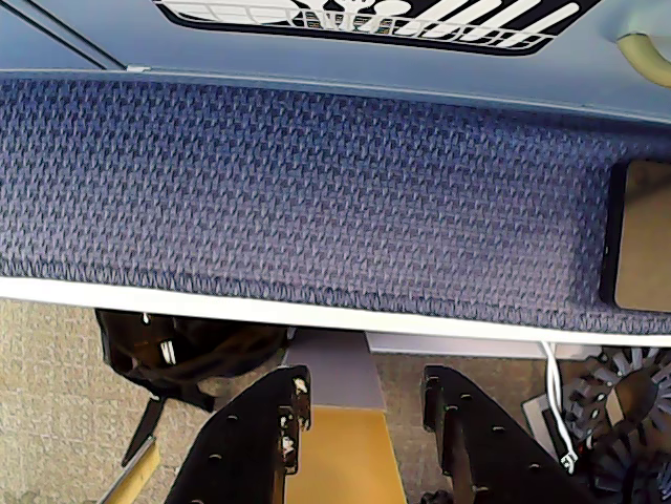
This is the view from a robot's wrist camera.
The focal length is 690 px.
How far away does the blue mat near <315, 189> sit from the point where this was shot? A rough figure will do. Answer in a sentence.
The distance from the camera to the blue mat near <315, 189> is 23 cm.
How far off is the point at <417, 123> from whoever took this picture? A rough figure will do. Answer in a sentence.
Seen from the camera, the point at <417, 123> lies at a depth of 23 cm.
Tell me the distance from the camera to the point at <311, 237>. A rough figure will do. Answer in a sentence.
In this image, the depth of the point at <311, 237> is roughly 23 cm.
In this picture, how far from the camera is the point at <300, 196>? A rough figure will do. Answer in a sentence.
The distance between the lens and the point at <300, 196> is 23 cm.
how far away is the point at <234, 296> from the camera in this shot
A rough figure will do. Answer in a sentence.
From the lens, the point at <234, 296> is about 24 cm away.
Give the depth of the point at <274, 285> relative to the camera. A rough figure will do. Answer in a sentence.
Along the camera's viewing axis, the point at <274, 285> is 24 cm out.
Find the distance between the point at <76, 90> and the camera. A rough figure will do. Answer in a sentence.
The distance between the lens and the point at <76, 90> is 23 cm.
